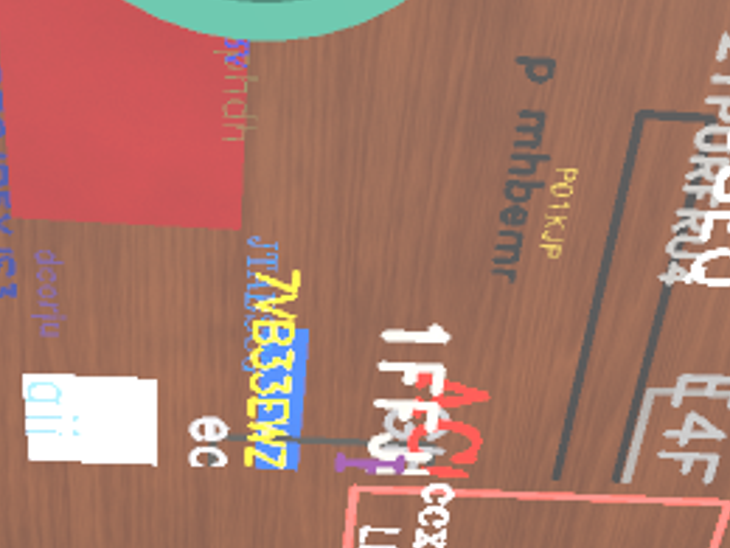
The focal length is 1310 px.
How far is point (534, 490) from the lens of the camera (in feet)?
1.24

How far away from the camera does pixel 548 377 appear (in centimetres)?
35.1

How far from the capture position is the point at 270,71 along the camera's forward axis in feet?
0.95

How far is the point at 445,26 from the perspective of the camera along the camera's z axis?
285 mm

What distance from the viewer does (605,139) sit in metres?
0.30
